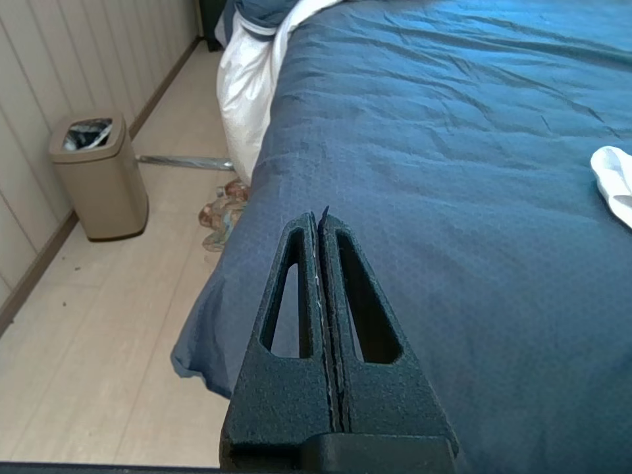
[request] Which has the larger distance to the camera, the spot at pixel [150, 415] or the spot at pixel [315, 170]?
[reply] the spot at pixel [150, 415]
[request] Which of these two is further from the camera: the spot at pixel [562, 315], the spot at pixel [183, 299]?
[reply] the spot at pixel [183, 299]
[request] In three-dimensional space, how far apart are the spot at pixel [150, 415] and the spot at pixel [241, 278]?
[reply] 52.7 centimeters
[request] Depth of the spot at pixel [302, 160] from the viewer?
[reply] 43.4 centimeters
